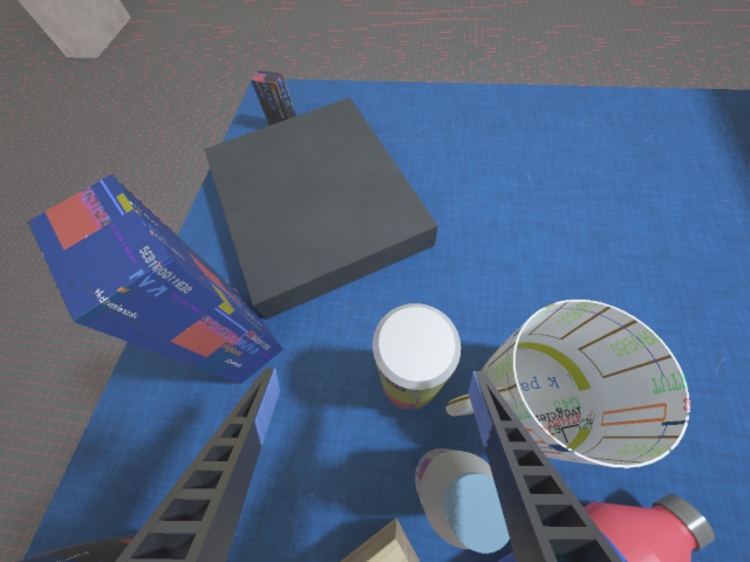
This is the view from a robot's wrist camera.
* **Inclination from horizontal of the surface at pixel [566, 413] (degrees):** 0 degrees
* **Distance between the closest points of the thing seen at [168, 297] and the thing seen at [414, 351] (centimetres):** 10.5 centimetres
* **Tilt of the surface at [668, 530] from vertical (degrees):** 52 degrees
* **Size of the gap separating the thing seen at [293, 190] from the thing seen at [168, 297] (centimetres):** 0.5 centimetres
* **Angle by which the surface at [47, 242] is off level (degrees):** 0 degrees
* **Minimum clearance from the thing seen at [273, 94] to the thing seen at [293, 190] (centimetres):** 1.4 centimetres
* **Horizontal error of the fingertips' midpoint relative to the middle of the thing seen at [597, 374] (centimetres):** 12.9 centimetres
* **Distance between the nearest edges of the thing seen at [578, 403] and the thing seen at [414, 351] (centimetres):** 1.1 centimetres
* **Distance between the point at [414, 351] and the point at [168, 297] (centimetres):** 14.4 centimetres
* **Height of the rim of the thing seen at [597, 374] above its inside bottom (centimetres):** 11.5 centimetres
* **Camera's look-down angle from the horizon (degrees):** 64 degrees
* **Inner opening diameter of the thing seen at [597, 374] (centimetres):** 9.4 centimetres
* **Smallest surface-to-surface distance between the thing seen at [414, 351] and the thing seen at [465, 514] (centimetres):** 3.5 centimetres
